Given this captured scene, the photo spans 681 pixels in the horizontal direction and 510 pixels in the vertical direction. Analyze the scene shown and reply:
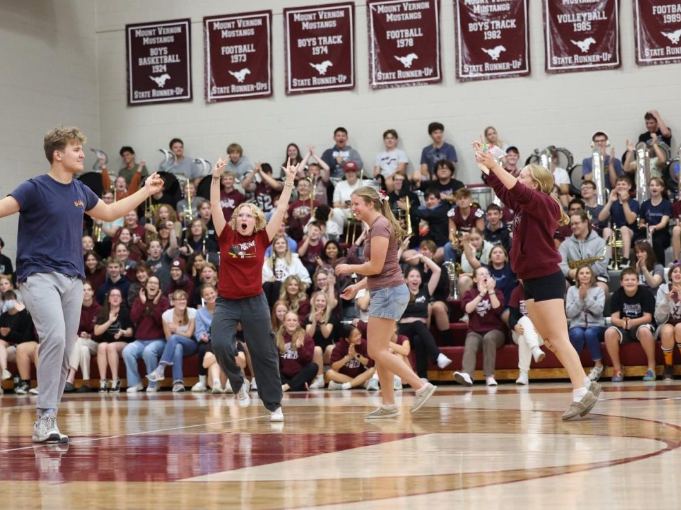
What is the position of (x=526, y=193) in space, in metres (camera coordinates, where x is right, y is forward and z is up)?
(1.20, 6.97, 0.40)

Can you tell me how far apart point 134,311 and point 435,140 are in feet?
20.2

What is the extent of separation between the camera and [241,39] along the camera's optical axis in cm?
1965

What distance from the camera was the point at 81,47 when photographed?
20.2 meters

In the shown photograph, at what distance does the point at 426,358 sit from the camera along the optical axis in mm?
13259

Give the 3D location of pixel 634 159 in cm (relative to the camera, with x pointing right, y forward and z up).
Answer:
(451, 1664, 147)

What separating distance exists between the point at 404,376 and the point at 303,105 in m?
12.1

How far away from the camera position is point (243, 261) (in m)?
7.89

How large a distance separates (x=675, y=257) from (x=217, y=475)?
426 inches

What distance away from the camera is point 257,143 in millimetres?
19499

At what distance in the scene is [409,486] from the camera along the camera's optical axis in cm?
413

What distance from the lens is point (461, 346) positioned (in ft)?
44.9

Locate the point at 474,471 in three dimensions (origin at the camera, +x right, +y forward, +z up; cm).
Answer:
(56, 449, -90)

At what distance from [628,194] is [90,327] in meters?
7.73

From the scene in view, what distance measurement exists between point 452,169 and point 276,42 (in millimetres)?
4614

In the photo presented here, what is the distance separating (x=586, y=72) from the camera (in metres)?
17.9

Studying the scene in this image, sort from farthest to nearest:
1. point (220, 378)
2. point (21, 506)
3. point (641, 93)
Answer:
point (641, 93) → point (220, 378) → point (21, 506)

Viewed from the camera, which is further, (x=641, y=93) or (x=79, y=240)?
(x=641, y=93)

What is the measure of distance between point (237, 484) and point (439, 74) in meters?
15.0

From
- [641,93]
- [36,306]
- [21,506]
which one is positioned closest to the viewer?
[21,506]

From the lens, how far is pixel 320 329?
44.1ft

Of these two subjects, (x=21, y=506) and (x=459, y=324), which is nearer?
(x=21, y=506)

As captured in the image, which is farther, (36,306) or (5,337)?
(5,337)
